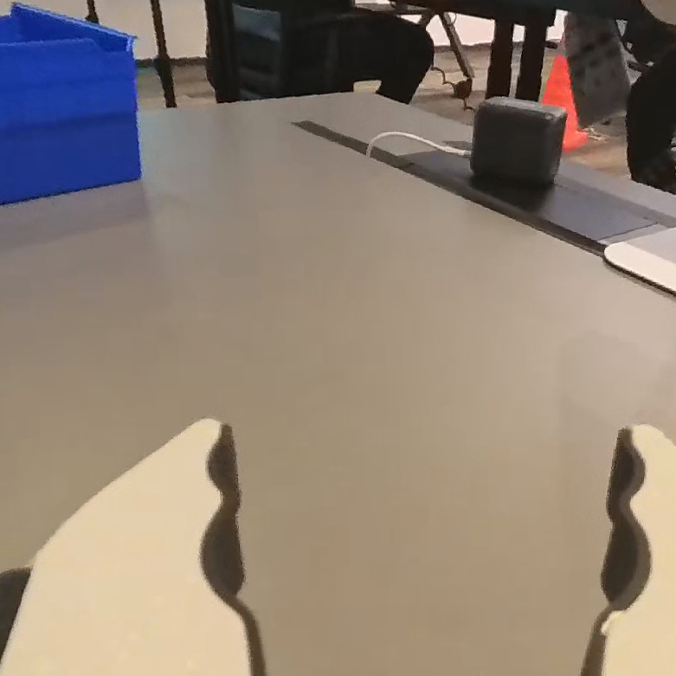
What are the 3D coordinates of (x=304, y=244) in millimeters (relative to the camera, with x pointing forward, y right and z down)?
(524, -17, -59)

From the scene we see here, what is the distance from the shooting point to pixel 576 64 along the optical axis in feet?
9.621

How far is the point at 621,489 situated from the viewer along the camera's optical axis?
0.114m

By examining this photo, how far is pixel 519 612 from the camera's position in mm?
220

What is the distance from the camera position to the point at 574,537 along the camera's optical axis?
251 mm

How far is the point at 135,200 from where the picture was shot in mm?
598

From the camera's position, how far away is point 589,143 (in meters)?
4.068

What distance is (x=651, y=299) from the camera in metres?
0.442

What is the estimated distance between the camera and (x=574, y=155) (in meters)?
3.806

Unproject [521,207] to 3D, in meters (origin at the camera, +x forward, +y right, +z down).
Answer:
(0.595, 0.159, -0.102)

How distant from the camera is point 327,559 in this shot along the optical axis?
0.246m

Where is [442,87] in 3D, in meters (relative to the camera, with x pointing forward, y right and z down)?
(5.166, 0.791, -1.635)
